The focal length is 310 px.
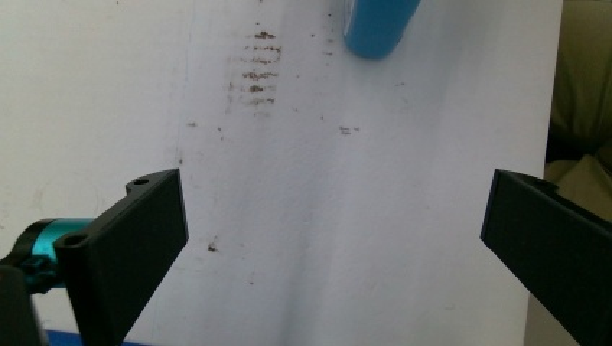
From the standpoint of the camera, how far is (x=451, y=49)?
10.02 inches

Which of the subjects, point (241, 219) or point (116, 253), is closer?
point (116, 253)

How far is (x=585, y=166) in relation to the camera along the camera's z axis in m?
0.398

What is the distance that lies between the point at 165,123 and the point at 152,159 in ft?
0.105

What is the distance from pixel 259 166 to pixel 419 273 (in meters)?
0.155

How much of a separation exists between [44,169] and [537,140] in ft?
1.341

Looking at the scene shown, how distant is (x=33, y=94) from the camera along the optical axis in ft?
0.869

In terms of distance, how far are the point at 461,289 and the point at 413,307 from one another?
4.1cm

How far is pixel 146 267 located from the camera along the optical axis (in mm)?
76

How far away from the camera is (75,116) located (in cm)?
26.3

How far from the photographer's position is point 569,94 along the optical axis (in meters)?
0.396

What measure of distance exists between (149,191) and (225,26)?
8.76 inches

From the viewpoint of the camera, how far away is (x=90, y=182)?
26.1 cm

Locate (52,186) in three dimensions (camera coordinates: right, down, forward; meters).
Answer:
(-0.214, 0.012, 0.262)

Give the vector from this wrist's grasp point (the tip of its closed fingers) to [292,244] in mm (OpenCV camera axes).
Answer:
(-21, 50, 140)

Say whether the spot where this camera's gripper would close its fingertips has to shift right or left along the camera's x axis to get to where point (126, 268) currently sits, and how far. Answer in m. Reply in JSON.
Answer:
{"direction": "left", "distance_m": 0.049}

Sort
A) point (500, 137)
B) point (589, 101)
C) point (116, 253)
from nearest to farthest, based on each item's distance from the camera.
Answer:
1. point (116, 253)
2. point (500, 137)
3. point (589, 101)

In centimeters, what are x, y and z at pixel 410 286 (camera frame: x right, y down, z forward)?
(8.4, 9.1, 25.0)

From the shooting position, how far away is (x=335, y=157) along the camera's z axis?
255 mm

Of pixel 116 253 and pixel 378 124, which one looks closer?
pixel 116 253

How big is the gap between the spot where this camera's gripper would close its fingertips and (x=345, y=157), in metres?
0.144

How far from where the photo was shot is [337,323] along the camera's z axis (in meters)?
0.251

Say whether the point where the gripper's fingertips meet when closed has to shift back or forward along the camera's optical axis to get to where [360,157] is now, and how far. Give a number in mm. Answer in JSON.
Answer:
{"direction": "forward", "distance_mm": 141}

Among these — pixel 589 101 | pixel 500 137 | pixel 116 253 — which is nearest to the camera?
pixel 116 253

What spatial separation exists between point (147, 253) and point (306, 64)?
8.46 inches

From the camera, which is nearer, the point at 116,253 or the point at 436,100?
the point at 116,253

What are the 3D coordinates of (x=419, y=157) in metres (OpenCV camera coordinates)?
(0.091, -0.012, 0.253)
